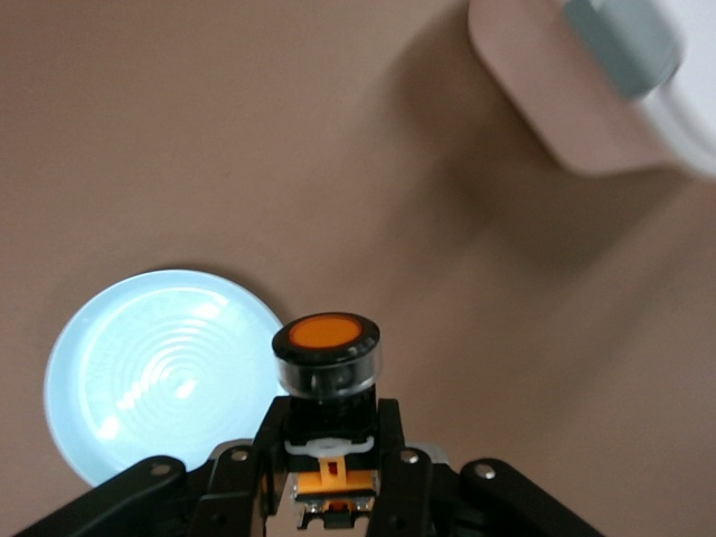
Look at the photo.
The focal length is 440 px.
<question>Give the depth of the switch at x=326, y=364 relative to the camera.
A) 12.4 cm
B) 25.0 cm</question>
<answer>A</answer>
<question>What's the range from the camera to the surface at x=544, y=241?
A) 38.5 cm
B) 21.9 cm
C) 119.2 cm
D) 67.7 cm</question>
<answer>A</answer>
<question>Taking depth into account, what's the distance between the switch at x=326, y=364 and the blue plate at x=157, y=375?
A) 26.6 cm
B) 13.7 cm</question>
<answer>A</answer>
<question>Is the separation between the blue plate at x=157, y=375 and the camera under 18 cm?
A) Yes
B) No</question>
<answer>B</answer>
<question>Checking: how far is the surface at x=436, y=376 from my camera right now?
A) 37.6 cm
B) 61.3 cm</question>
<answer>A</answer>
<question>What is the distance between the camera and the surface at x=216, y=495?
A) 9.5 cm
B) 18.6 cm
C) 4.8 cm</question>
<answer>A</answer>
